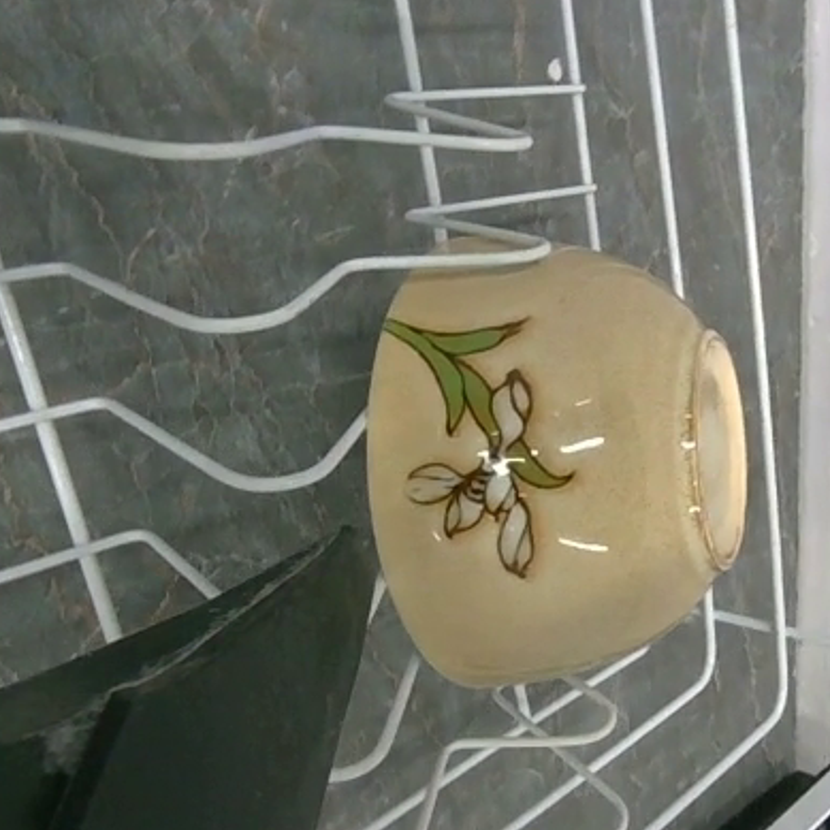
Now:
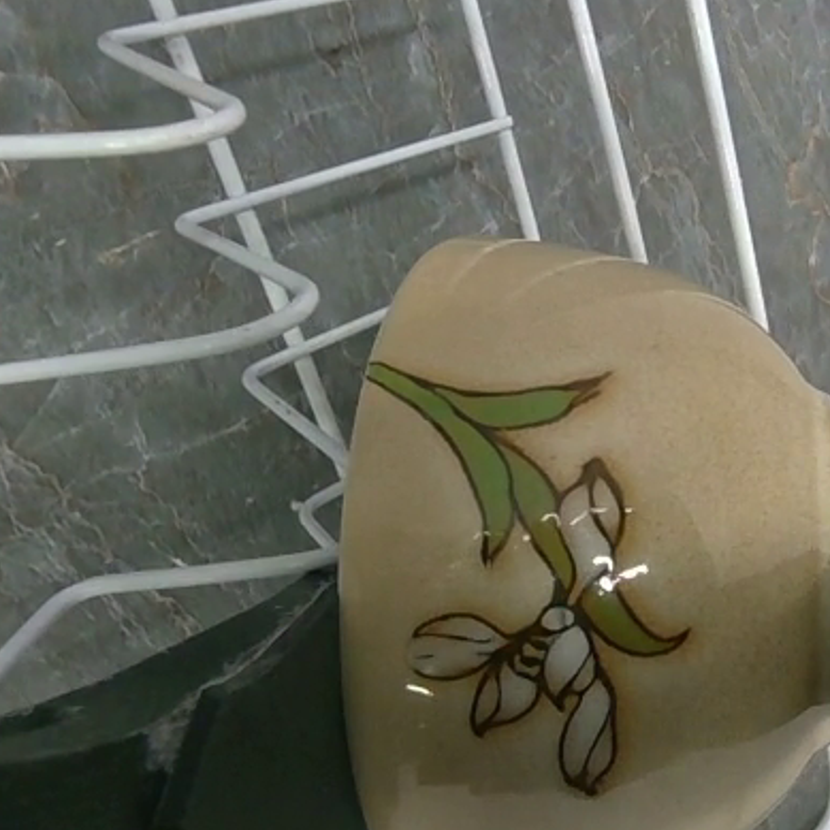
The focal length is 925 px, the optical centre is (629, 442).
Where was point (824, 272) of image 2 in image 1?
[770, 342]
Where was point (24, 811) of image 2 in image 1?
on the gripper
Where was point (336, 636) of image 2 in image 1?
on the gripper
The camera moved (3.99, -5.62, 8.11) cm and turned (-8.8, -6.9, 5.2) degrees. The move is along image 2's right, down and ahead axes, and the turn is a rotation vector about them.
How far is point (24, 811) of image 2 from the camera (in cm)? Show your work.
Match in image 1: it moves with the camera, so can't triangulate
Depth ≈ 5.4 cm
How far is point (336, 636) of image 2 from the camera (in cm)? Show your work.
Match in image 1: it moves with the camera, so can't triangulate
Depth ≈ 11.0 cm
